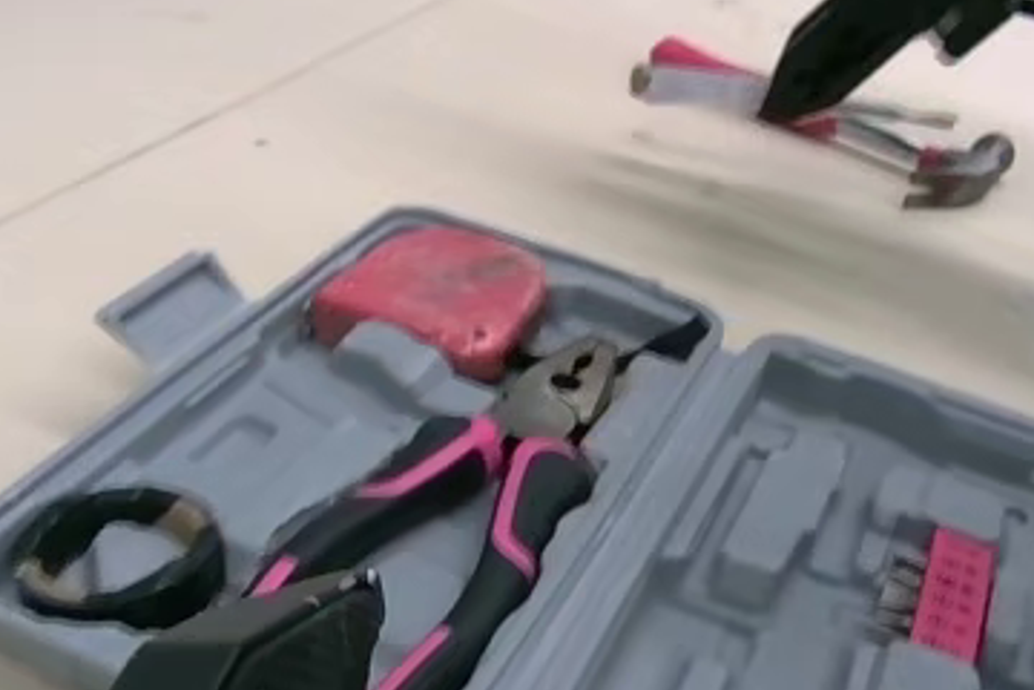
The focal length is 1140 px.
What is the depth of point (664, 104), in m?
0.540
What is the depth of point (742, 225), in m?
0.457
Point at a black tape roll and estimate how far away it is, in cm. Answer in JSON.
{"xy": [67, 527], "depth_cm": 26.1}
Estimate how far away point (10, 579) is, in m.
0.247
